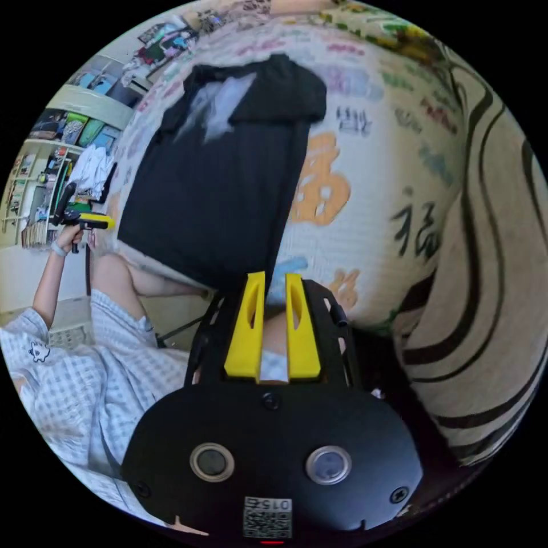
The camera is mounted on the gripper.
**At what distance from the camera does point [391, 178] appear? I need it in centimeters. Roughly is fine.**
15

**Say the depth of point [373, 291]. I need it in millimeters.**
173

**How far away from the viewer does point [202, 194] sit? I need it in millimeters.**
215

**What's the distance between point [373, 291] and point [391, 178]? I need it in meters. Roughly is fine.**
0.15

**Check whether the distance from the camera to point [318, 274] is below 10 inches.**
yes

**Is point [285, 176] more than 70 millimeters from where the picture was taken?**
yes

